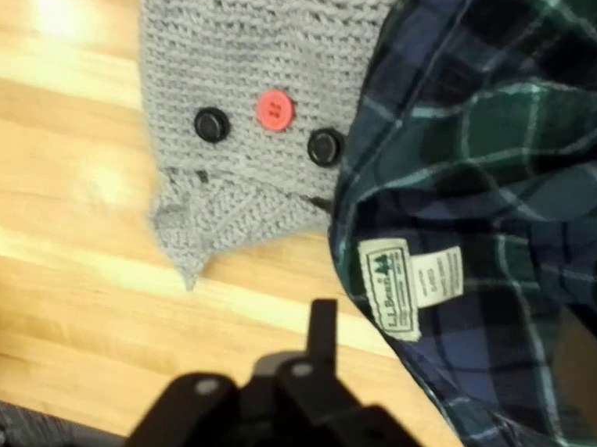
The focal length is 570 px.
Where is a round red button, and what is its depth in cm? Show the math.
Position in the image: (276, 109)
Endpoints: (276, 90), (276, 131)
Size in pixels = 131 - 90 = 41 px
Actual size ≈ 1.9 cm
Depth = focal length × actual size / size in pixels = 570 × 1.9 / 41 = 26.4 cm
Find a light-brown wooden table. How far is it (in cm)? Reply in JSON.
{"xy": [44, 266], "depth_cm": 39.3}
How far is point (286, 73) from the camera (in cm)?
26.7
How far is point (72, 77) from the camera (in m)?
0.304
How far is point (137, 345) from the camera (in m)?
0.420
